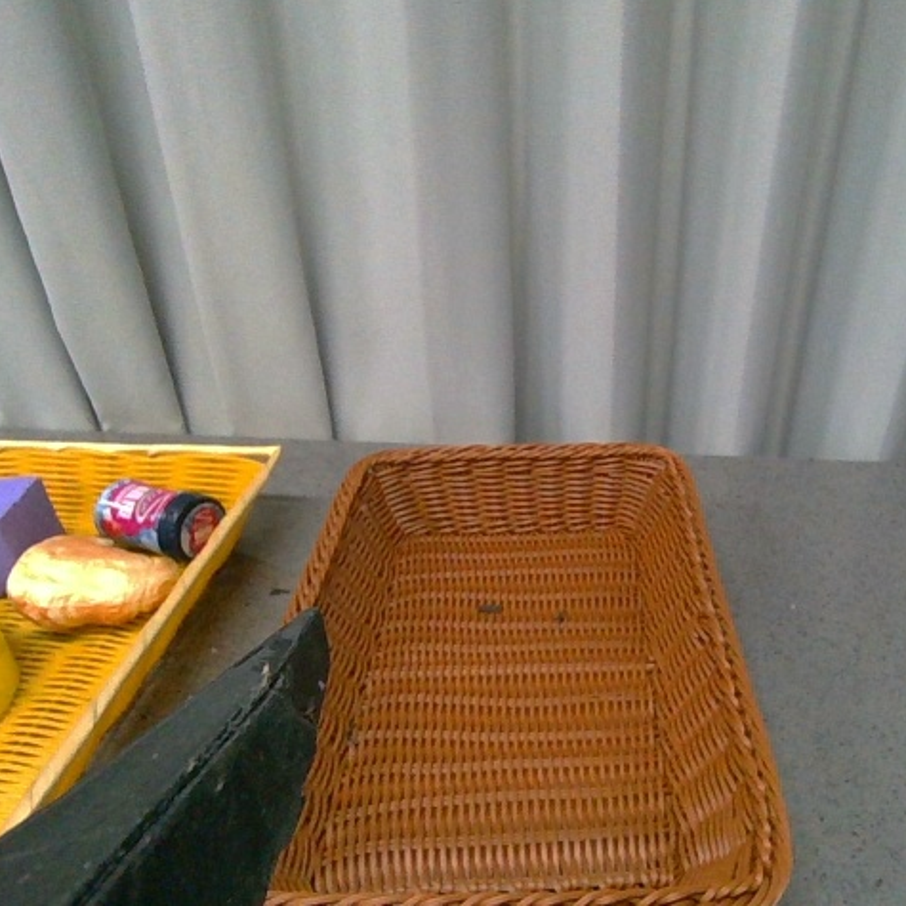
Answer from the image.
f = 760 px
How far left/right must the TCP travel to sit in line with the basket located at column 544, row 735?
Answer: About 0.8 in to the left.
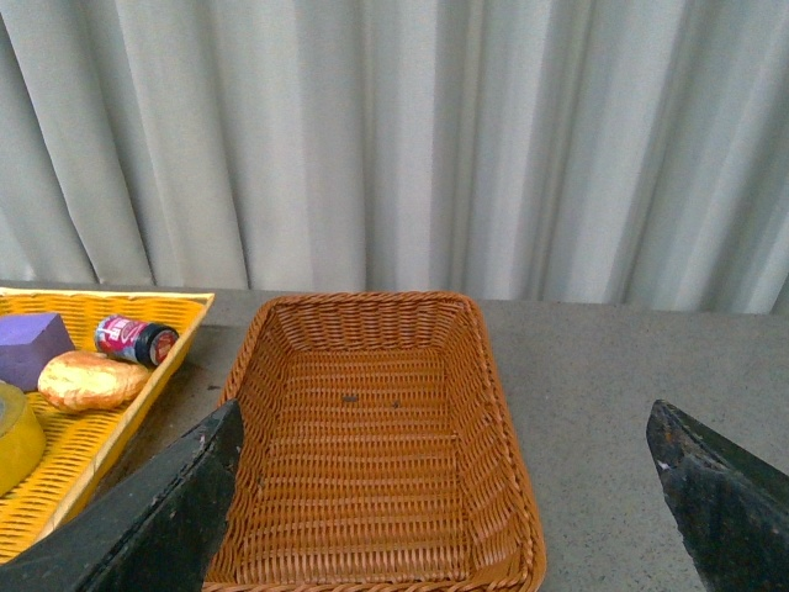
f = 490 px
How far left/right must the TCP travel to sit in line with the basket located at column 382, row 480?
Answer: About 0.8 in to the left.
